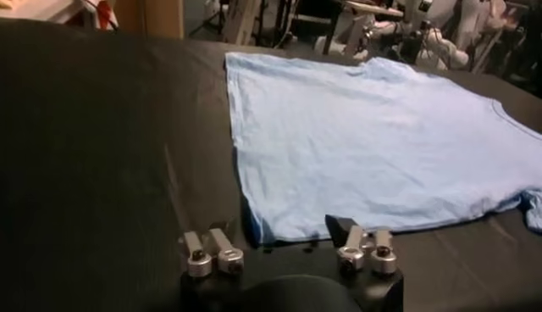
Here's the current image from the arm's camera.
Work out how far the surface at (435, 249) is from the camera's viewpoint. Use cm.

About 25.8 cm.

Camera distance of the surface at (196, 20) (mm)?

About 3559 mm.

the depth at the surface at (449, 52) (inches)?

About 63.2 in.

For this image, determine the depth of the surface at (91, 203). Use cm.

About 23.0 cm.

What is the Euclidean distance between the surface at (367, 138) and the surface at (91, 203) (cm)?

About 33.0 cm.

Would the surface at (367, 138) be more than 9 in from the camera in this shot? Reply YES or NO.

YES.

